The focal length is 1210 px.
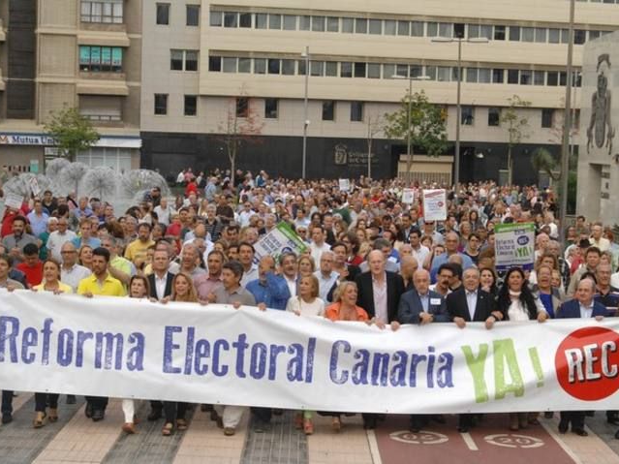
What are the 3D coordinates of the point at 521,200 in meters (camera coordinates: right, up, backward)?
(8.36, 1.26, -47.78)

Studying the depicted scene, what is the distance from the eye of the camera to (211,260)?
488 inches

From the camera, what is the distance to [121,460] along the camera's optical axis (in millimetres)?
10507

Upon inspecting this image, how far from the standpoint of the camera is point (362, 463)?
34.8 feet

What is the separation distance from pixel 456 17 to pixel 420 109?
739 centimetres

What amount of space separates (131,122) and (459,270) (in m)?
60.5

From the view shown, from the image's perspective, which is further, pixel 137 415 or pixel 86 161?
pixel 86 161

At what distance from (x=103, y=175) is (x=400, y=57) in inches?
1435

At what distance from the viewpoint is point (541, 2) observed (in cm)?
7407

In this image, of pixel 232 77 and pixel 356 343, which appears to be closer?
pixel 356 343

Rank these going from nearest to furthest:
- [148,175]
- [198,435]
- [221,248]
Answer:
[198,435]
[221,248]
[148,175]

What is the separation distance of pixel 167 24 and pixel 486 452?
207 feet

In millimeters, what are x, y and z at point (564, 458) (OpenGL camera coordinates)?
(2303, -2049, -10962)

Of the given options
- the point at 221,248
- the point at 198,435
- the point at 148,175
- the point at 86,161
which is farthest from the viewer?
the point at 86,161

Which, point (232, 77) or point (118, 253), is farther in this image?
point (232, 77)

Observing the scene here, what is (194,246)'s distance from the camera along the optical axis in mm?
13218

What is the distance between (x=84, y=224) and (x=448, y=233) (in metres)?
5.11

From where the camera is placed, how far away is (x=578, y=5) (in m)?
74.0

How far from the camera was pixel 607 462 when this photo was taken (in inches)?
428

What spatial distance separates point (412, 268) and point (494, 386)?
2438mm

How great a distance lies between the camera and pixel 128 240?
17.9 m

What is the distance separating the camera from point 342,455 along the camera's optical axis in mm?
10852

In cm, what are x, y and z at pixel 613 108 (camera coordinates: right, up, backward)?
(981, 400, -3910)
